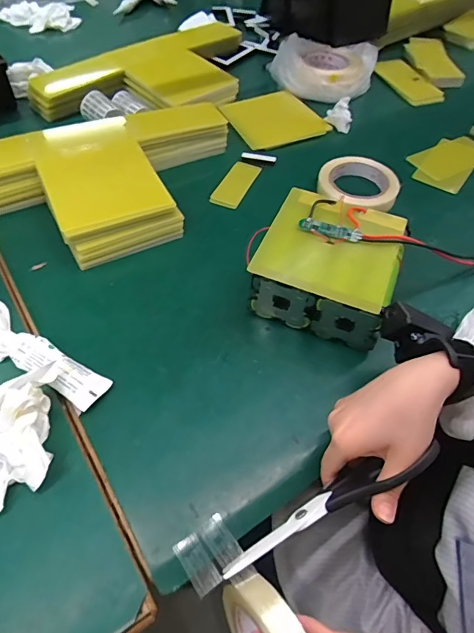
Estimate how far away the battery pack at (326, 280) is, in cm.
48.8
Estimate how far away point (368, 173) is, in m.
0.616
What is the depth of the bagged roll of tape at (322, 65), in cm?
80.5
